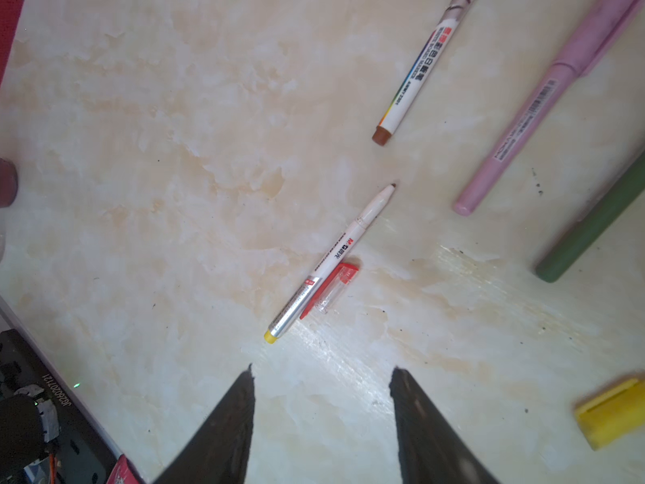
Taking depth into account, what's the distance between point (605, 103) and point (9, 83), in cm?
53.2 centimeters
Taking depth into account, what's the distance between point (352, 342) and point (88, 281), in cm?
26.1 centimeters
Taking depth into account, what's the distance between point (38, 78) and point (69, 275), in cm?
20.0 centimeters
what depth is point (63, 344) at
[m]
0.279 meters
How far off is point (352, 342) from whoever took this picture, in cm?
18.0 centimeters
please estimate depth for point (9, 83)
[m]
0.299 meters
